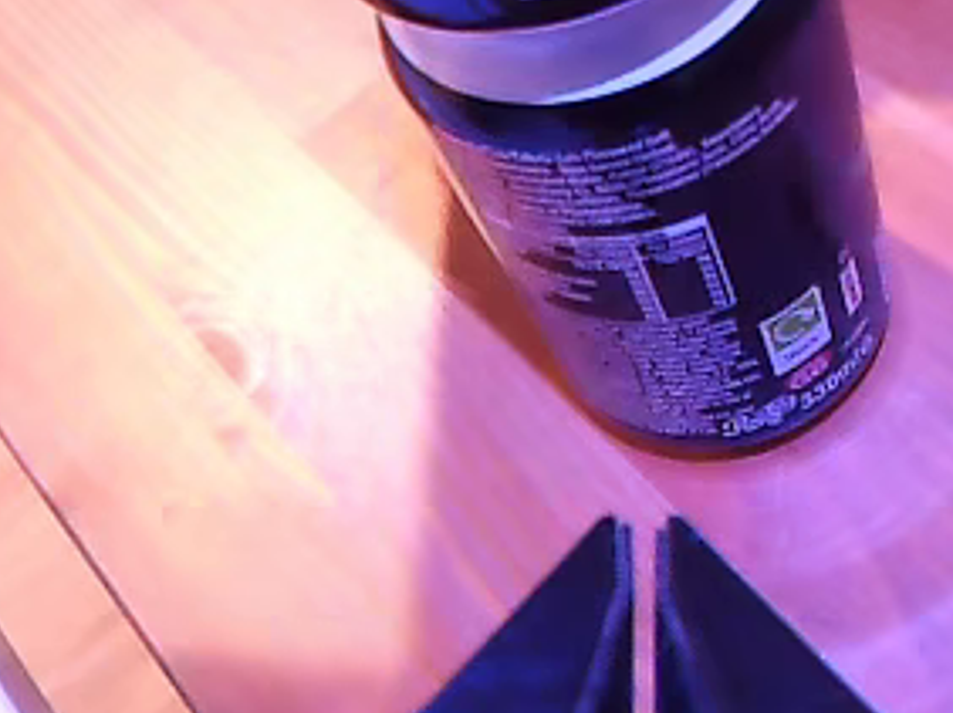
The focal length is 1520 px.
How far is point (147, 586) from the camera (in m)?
0.29
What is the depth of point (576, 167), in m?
0.20
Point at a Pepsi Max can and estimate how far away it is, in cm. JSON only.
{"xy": [657, 167], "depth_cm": 19.9}
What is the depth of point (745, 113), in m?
0.20
